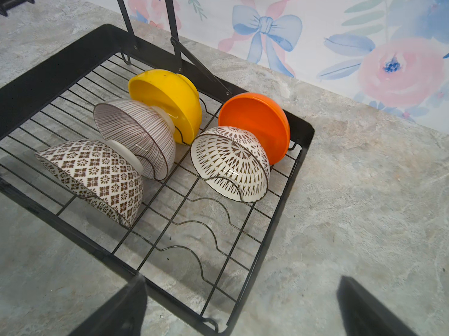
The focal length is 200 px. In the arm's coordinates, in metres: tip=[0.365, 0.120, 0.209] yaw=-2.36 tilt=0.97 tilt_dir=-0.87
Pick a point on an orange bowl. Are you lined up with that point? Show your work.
Orange bowl: at (251, 111)
Where the gripper would land if lowered vertically: (222, 290)
Gap right in the image ≈ 0.028 m
Gap up in the image ≈ 0.209 m
Image right, in the arm's axes = (cos(yaw), sin(yaw)) = (cos(-2.36), sin(-2.36)) = (-0.710, -0.704)
Image up, in the arm's axes = (-sin(yaw), cos(yaw)) = (0.704, -0.710)
Move = gap right · image right + gap up · image up = 0.028 · (-0.710, -0.704) + 0.209 · (0.704, -0.710) = (0.127, -0.168) m
New position = tip + move = (0.365, 0.120) + (0.127, -0.168) = (0.492, -0.048) m
Length of the move = √(0.127² + (-0.168)²) = 0.211 m
Lined up (within 0.02 m)? 0.211 ≥ 0.02, so no
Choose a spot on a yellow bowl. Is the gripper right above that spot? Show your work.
Yellow bowl: at (162, 88)
Where the gripper would land if lowered vertically: (222, 290)
Gap right in the image ≈ -0.086 m
Gap up in the image ≈ 0.205 m
Image right, in the arm's axes = (cos(yaw), sin(yaw)) = (cos(-2.36), sin(-2.36)) = (-0.710, -0.704)
Image up, in the arm's axes = (-sin(yaw), cos(yaw)) = (0.704, -0.710)
Move = gap right · image right + gap up · image up = -0.086 · (-0.710, -0.704) + 0.205 · (0.704, -0.710) = (0.205, -0.085) m
New position = tip + move = (0.365, 0.120) + (0.205, -0.085) = (0.570, 0.035) m
Length of the move = √(0.205² + (-0.085)²) = 0.222 m
Lined up (within 0.02 m)? 0.222 ≥ 0.02, so no
